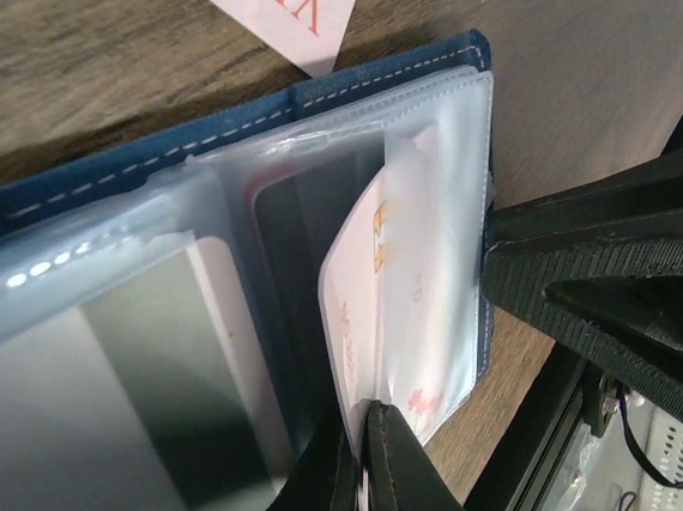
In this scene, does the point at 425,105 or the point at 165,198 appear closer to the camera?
the point at 165,198

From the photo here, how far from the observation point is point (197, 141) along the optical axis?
0.225 ft

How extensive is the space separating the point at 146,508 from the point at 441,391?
84mm

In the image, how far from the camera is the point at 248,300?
0.270 feet

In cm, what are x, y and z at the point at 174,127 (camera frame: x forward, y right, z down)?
(6.6, -2.3, -1.8)

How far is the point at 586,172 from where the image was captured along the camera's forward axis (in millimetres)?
199

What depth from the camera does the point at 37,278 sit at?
5.7 centimetres

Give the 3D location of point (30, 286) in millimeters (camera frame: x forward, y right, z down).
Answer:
(56, -37, 4)

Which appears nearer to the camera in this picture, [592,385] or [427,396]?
[427,396]

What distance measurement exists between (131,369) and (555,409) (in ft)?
0.751

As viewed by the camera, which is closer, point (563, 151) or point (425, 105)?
point (425, 105)

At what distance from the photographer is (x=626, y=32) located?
198 mm

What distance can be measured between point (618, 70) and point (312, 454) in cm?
21.3

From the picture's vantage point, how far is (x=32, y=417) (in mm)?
60

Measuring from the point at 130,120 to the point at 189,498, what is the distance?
64 millimetres

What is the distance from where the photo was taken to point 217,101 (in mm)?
71

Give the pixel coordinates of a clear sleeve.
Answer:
(451,210)

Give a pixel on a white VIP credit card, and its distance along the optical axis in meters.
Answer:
(385,294), 0.104 meters

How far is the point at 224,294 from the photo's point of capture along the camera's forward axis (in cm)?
7.8
